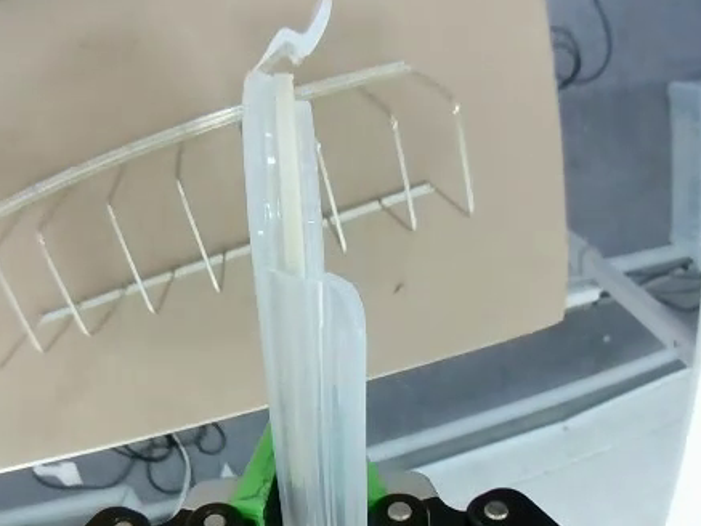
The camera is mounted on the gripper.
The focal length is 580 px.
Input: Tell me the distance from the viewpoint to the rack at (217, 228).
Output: Approximately 401 millimetres.
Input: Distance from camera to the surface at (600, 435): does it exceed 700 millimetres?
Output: Yes.
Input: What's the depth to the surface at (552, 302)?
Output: Approximately 469 millimetres.
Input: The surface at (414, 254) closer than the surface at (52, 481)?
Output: Yes.
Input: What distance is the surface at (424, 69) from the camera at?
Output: Approximately 383 millimetres.
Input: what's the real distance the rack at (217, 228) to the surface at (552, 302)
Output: Approximately 277 millimetres.
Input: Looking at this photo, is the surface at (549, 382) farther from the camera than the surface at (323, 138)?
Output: Yes.
